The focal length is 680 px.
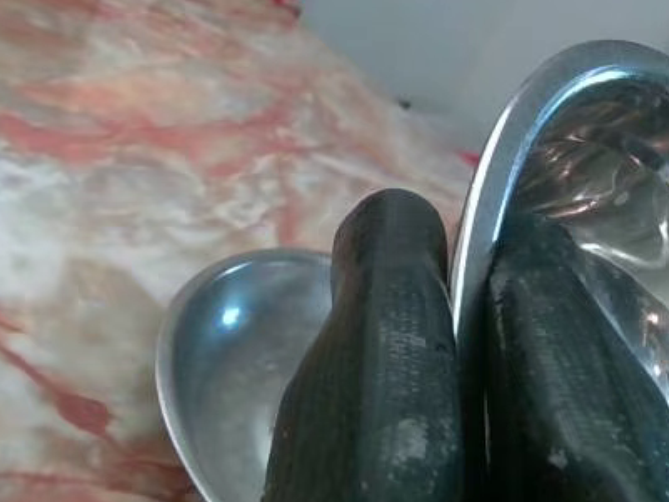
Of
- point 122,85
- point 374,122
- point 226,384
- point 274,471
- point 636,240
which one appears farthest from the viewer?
point 374,122

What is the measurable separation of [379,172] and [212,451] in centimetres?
36.6

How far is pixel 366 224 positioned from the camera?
0.288 feet

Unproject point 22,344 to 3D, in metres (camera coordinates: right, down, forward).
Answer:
(-0.119, 0.035, 0.275)

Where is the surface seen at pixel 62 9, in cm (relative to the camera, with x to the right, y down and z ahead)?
(-23.0, -20.6, 57.9)

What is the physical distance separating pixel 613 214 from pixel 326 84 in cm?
60.5

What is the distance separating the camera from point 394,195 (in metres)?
0.094

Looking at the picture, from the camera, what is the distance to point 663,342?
0.564ft

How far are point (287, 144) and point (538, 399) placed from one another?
0.499 m

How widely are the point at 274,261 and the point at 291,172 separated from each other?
182mm

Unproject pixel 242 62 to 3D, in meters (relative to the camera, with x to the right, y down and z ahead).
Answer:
(-0.090, -0.188, 0.665)

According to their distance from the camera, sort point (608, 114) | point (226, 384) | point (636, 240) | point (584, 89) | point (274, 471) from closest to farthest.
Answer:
point (274, 471)
point (584, 89)
point (608, 114)
point (636, 240)
point (226, 384)

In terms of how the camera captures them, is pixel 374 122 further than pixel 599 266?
Yes

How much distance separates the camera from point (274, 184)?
478mm

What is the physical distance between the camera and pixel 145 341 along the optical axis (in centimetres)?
30.2

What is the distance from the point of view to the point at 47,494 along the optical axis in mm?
231

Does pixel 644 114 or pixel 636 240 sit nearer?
pixel 644 114

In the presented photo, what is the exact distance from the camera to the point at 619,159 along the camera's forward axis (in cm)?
15.0

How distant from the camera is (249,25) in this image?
79.4 centimetres

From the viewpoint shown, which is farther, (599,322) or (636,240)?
(636,240)

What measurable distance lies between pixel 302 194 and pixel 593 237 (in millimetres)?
336

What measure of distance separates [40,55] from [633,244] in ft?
1.476

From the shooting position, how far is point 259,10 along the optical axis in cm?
88.2
